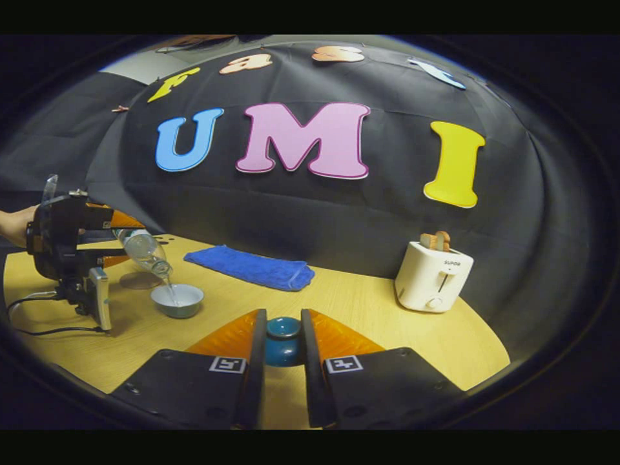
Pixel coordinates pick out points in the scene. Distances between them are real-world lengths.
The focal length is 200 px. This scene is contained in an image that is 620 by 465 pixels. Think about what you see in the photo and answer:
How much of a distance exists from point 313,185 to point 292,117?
0.778 feet

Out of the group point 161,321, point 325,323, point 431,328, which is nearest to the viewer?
point 325,323

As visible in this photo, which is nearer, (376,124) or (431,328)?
(431,328)

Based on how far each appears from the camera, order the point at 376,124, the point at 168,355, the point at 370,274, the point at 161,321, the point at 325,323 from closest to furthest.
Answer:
1. the point at 168,355
2. the point at 325,323
3. the point at 161,321
4. the point at 376,124
5. the point at 370,274

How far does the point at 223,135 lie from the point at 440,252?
69.6 centimetres

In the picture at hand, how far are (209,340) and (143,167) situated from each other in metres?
0.978

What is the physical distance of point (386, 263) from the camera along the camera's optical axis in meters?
0.530

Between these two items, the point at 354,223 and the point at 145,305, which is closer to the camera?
the point at 145,305

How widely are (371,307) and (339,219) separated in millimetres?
270

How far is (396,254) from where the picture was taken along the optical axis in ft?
1.684

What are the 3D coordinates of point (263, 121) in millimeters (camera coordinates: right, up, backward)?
(-119, 377, -467)

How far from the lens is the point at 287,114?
0.451 meters

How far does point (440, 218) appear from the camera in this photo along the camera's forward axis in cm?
44.9

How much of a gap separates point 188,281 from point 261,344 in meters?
0.368

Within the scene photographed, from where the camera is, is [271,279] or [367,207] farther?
[367,207]

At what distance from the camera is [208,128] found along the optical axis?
0.496 meters

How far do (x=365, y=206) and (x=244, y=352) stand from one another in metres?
0.480

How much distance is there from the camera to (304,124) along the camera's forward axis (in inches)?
17.88

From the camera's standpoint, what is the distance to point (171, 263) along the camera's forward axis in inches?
17.04

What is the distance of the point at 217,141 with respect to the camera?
1.678 ft

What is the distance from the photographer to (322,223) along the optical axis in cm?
54.0

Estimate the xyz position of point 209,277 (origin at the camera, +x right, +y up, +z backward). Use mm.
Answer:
(-231, -116, -399)

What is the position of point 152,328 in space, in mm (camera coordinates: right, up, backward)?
(-222, -154, -172)
